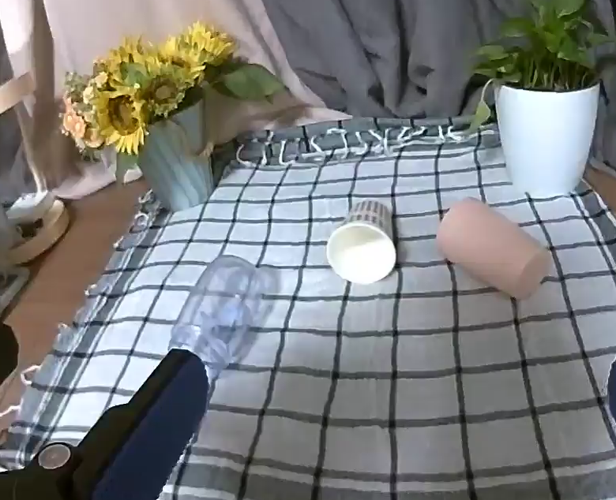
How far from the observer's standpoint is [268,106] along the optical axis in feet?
2.64

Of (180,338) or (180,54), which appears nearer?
(180,338)

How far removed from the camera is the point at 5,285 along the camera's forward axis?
2.234 feet

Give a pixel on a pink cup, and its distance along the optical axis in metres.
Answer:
[493,257], 0.443 metres

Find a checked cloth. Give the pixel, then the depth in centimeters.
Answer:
[400, 421], 37.6 centimeters

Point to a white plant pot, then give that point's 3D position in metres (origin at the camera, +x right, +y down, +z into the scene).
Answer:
(546,141), at (0.286, -0.131, 0.526)

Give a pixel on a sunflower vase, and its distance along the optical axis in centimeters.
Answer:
(179, 165), 71.2 centimeters

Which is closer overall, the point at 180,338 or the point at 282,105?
the point at 180,338

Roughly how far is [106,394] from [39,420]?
0.09m

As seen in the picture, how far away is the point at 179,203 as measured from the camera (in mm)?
759

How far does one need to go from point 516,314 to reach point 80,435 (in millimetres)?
451

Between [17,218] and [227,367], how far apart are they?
569mm

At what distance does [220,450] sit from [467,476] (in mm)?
204

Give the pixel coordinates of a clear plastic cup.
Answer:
(227, 307)

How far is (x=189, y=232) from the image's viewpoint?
701mm

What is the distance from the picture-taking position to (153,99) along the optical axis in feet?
1.95

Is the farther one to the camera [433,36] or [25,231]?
[25,231]

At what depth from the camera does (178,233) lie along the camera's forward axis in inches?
27.67

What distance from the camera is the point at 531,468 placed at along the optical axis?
1.006 feet

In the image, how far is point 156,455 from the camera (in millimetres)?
92

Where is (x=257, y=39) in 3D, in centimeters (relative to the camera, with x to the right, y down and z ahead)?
(-9.3, -34.0, 74.2)

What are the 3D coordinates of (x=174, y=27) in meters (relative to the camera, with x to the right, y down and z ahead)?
(-0.235, -0.357, 0.728)

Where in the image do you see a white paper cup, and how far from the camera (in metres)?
(362,244), 0.508 metres
